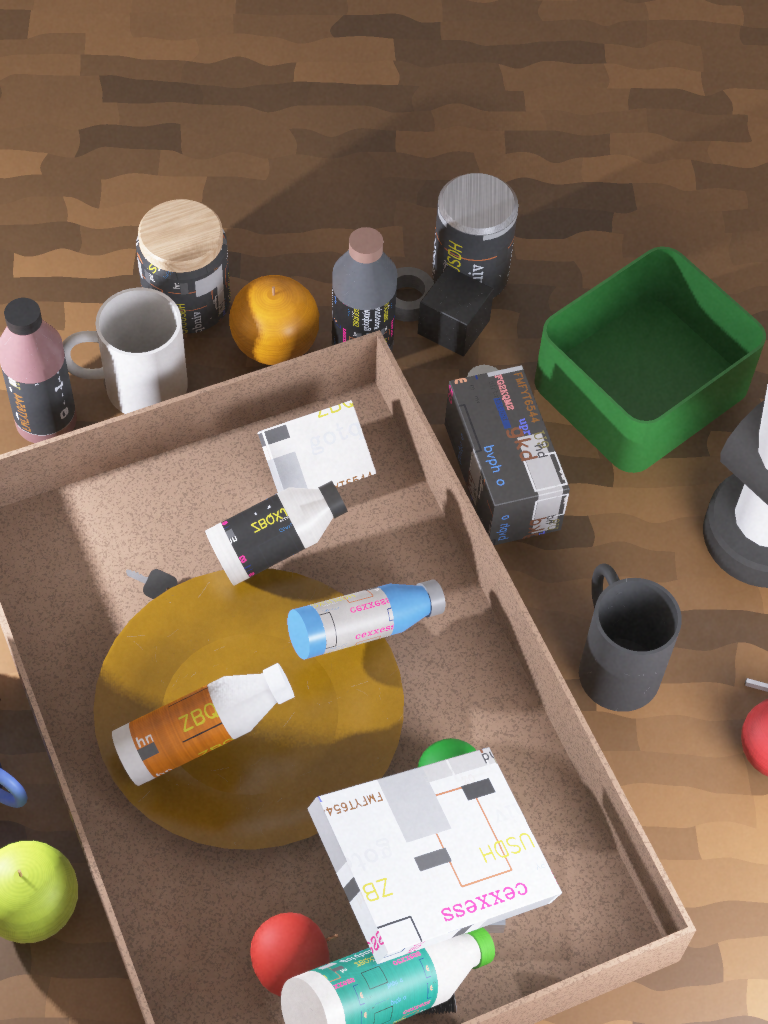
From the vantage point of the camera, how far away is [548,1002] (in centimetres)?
138.2

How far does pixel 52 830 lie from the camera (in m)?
1.489

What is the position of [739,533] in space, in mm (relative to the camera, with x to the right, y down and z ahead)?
(309, 19, 1612)

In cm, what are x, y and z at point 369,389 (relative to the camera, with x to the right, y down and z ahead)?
(-1.3, -11.4, 171.8)

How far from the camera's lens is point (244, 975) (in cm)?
143.0

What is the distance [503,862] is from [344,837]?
12.8 centimetres

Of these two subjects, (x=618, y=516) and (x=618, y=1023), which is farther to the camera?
(x=618, y=516)

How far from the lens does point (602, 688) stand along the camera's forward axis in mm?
1536

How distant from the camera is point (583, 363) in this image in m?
1.740

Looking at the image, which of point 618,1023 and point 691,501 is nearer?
point 618,1023

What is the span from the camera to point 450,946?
1.377 metres

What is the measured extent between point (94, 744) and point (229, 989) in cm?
23.5

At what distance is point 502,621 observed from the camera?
1586 millimetres

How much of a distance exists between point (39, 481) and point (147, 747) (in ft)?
0.985

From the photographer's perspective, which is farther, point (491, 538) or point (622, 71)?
point (622, 71)

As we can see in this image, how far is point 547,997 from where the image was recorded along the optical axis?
1367 millimetres

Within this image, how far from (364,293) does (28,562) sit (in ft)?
1.237
